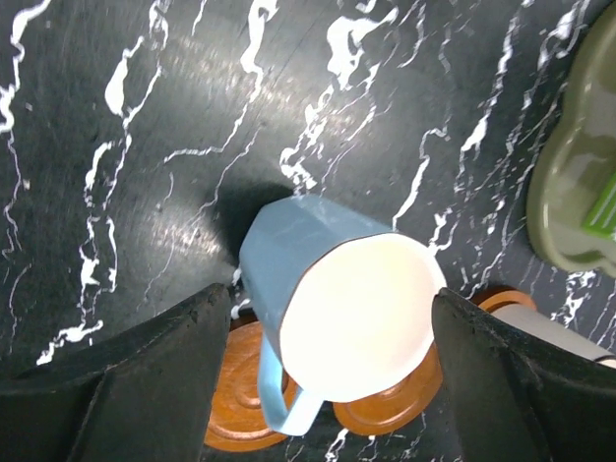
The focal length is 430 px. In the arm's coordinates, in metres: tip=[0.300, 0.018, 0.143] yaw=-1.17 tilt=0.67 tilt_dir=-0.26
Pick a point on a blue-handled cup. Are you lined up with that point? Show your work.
Blue-handled cup: pixel (341, 279)
Going straight down, the gripper lands at: (300, 263)
Offset right in the image ~ 0.017 m
Offset up in the image ~ -0.009 m
Image right, in the arm's axes = (cos(yaw), sin(yaw)) = (cos(-1.17), sin(-1.17)) = (0.390, -0.921)
Image up, in the arm's axes = (-sin(yaw), cos(yaw)) = (0.921, 0.390)
Move = offset right * image right + offset up * image up = 0.017 * (0.390, -0.921) + (-0.009) * (0.921, 0.390) = (-0.002, -0.019) m
Goal = tip + move = (0.300, 0.018) + (-0.002, -0.019) = (0.298, -0.001) m
Distance to move = sqrt((-0.002)**2 + (-0.019)**2) = 0.019 m
Lined up (within 0.02 m)? 0.019 < 0.02, so yes
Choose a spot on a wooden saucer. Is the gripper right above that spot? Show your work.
Wooden saucer: pixel (240, 433)
Going straight down, the gripper lands at: (300, 263)
Offset right in the image ~ -0.015 m
Offset up in the image ~ -0.168 m
Image right, in the arm's axes = (cos(yaw), sin(yaw)) = (cos(-1.17), sin(-1.17)) = (0.390, -0.921)
Image up, in the arm's axes = (-sin(yaw), cos(yaw)) = (0.921, 0.390)
Move = offset right * image right + offset up * image up = -0.015 * (0.390, -0.921) + (-0.168) * (0.921, 0.390) = (-0.161, -0.052) m
Goal = tip + move = (0.300, 0.018) + (-0.161, -0.052) = (0.139, -0.034) m
Distance to move = sqrt((-0.161)**2 + (-0.052)**2) = 0.169 m
Lined up (within 0.02 m)? 0.169 >= 0.02, so no
